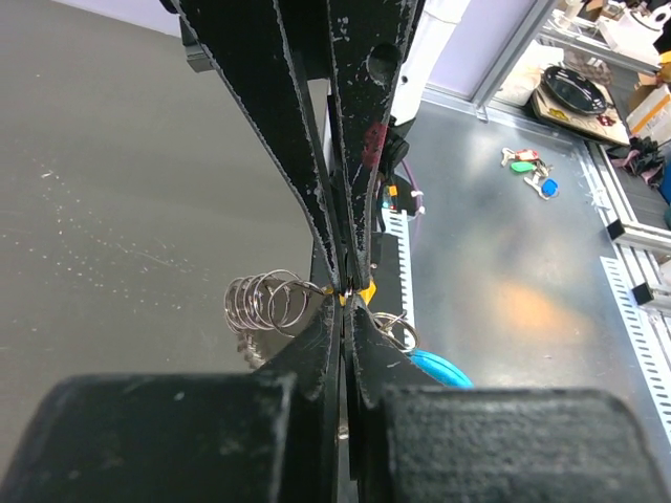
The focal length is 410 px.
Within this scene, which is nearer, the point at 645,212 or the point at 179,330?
the point at 179,330

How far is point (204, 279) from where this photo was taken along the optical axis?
17.53 inches

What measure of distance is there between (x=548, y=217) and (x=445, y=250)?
0.770 feet

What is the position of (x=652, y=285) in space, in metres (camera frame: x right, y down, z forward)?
(0.479, 0.051, 0.622)

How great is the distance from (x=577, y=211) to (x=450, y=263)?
0.32m

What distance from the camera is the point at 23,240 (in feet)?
1.34

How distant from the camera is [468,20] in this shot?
2.193ft

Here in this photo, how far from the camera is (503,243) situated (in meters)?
0.61

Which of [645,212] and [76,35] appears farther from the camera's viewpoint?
[645,212]

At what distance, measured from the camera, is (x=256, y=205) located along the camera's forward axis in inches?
20.37

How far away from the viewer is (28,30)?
564 mm

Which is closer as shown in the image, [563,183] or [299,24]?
[299,24]

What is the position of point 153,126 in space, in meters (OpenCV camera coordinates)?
(-0.248, -0.167, 0.538)

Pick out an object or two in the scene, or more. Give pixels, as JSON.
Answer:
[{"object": "small split ring", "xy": [393, 331]}]

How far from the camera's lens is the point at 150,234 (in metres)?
0.45

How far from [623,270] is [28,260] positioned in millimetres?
809

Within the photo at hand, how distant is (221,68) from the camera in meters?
0.09

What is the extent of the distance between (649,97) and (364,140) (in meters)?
3.34
